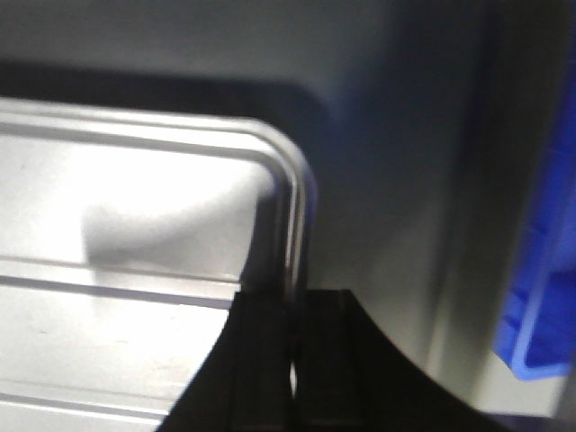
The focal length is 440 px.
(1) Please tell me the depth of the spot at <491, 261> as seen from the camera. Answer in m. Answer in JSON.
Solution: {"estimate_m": 0.12}
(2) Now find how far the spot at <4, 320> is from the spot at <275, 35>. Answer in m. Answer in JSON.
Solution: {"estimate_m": 0.12}
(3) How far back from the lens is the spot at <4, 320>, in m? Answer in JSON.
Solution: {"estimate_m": 0.14}
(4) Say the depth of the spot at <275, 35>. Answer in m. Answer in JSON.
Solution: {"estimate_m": 0.12}
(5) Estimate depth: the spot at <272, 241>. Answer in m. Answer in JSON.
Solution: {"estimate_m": 0.12}
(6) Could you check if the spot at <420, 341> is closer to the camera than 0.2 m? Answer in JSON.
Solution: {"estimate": true}
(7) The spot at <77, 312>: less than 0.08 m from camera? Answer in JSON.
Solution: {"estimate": false}
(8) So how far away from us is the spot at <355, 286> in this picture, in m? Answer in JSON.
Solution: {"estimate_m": 0.14}
